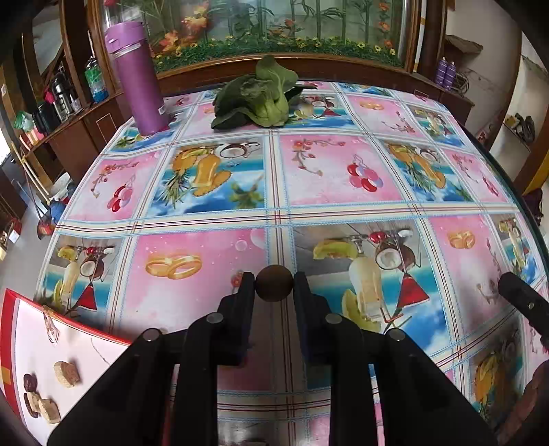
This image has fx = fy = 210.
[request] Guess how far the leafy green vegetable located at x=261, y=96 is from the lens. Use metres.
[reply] The camera is separated from the leafy green vegetable located at x=261, y=96 by 0.226 metres.
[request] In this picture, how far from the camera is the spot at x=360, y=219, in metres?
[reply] The depth of the spot at x=360, y=219 is 0.178 metres.
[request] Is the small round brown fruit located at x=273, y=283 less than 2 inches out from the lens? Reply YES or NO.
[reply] NO.
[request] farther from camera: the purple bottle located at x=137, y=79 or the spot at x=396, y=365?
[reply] Comparing the spot at x=396, y=365 and the purple bottle located at x=137, y=79, the more distant object is the purple bottle located at x=137, y=79.
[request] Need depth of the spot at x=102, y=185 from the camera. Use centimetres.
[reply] The range from the camera to the spot at x=102, y=185 is 22.4 centimetres.
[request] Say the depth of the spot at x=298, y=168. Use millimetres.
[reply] The distance from the camera to the spot at x=298, y=168 is 220 millimetres.
